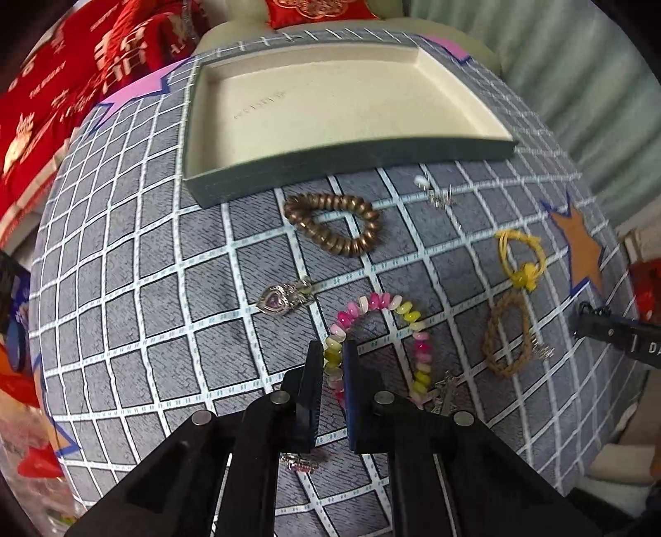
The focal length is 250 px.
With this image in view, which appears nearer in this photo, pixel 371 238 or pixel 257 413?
pixel 257 413

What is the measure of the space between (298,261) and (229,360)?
0.244ft

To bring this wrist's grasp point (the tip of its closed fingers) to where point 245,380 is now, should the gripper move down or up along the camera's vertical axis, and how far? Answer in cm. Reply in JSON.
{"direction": "down", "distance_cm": 2.3}

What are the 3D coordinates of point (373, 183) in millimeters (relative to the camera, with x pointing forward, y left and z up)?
(179, -30, 74)

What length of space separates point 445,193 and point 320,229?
0.111 m

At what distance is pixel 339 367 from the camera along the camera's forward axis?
0.425 ft

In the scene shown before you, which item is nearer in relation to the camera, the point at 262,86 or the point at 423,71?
the point at 262,86

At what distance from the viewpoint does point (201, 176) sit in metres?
0.128

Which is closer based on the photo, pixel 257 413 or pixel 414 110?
pixel 257 413

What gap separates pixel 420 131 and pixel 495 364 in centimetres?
21.0

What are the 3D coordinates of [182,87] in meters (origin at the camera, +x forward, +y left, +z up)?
(0.218, 0.200, 0.259)

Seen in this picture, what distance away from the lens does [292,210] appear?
0.155m

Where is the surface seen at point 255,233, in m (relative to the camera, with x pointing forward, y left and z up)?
(0.162, 0.052, 0.033)

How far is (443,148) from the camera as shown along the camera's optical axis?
0.540 feet

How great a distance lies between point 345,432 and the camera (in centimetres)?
13.1

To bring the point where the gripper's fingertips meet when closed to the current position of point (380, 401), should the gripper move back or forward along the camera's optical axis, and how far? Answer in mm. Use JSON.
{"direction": "back", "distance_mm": 55}

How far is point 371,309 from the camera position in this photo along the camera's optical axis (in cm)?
15.1

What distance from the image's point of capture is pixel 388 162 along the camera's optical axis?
0.172 meters

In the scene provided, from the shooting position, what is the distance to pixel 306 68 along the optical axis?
22.6cm

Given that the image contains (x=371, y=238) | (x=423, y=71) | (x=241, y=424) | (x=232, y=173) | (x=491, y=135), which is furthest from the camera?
(x=423, y=71)

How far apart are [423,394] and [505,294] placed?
101 mm

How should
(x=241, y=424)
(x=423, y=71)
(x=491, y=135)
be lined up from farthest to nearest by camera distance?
(x=423, y=71), (x=491, y=135), (x=241, y=424)

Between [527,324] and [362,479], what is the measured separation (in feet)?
0.545

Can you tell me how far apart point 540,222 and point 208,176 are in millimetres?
288

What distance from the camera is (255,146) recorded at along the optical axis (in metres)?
0.181

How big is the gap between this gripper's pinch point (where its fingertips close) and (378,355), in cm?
3.2

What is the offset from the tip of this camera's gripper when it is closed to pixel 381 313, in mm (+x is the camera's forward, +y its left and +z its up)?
(22, -29, 16)
